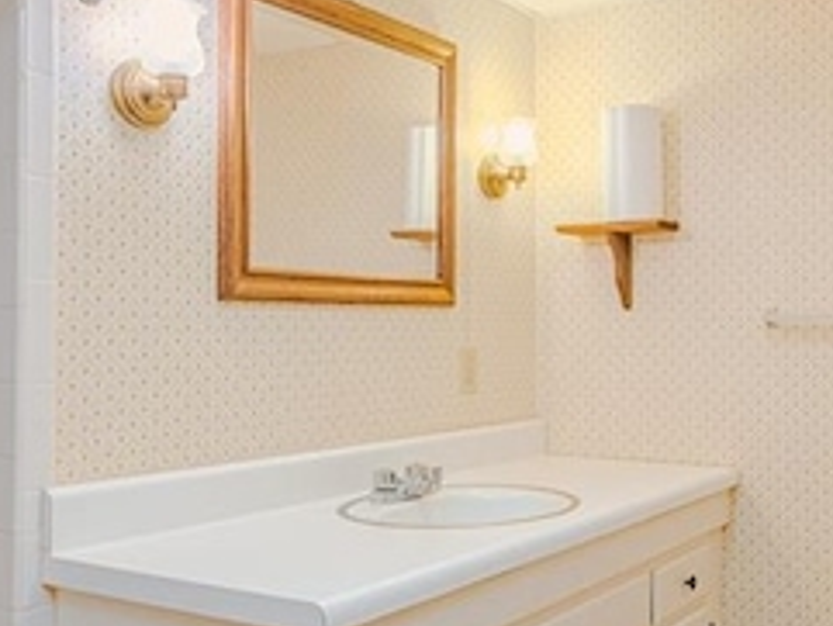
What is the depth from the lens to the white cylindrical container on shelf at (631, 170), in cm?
264.8
